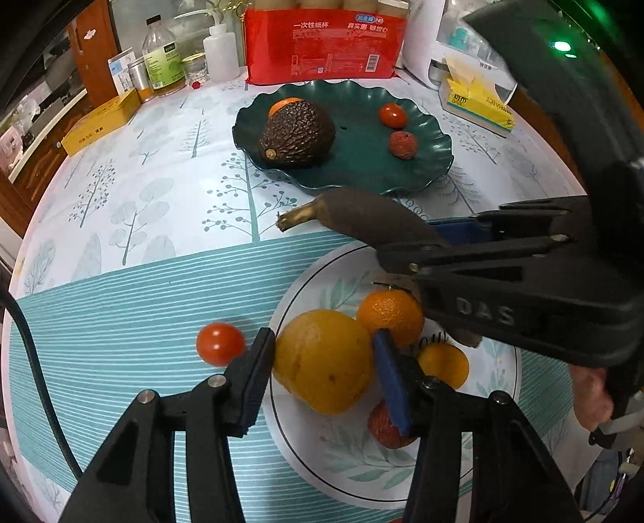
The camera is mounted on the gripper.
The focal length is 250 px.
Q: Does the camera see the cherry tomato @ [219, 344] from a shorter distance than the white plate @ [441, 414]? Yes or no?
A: no
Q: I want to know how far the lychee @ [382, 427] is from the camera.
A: 11.0 cm
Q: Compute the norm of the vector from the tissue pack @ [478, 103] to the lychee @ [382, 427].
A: 46.6 cm
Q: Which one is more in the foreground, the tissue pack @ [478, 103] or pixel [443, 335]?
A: pixel [443, 335]
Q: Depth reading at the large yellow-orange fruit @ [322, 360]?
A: 9.9 cm
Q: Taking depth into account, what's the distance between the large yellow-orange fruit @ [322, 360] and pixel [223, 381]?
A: 4.2 cm
